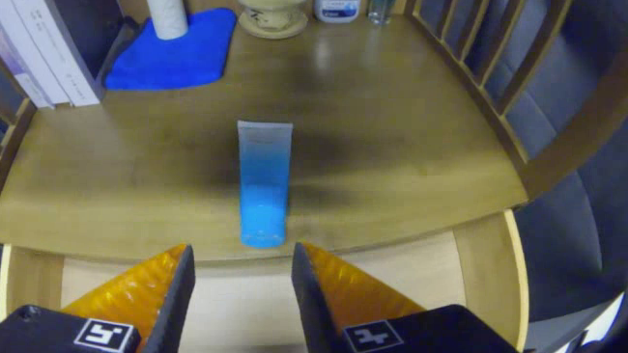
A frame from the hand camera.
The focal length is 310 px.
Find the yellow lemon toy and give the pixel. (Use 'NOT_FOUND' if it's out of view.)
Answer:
NOT_FOUND
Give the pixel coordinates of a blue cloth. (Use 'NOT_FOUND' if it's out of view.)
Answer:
(176, 52)
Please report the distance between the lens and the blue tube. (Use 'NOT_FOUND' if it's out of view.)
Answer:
21.0 centimetres
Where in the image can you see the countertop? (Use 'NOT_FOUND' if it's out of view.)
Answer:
(396, 141)
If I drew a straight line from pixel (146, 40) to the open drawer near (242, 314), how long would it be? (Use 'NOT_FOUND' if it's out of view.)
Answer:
37.9 centimetres
